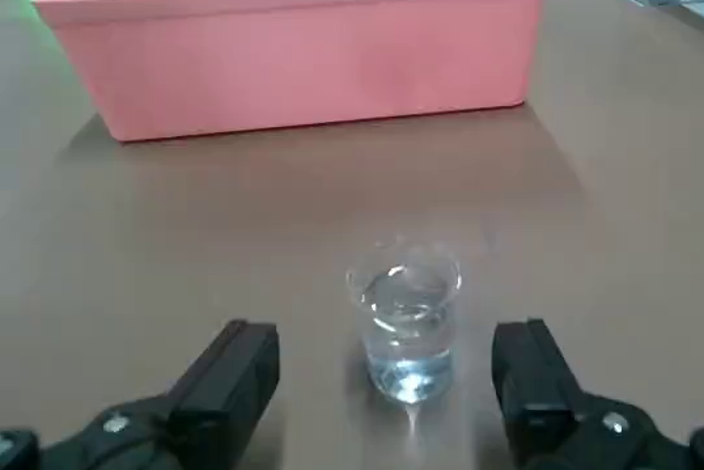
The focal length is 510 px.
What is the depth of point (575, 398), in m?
0.103
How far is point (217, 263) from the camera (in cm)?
24.9
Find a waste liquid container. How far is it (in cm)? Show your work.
Position in the image: (300, 18)
Edge pixels: (63, 47), (541, 2)
Size in pixels = sqrt((541 - 63)^2 + (47 - 2)^2) = 480 px
Real size ≈ 30.1 cm
Distance = focal length * real size / size in pixels = 510 * 30.1 / 480 = 32.0 cm
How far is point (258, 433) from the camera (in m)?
0.176
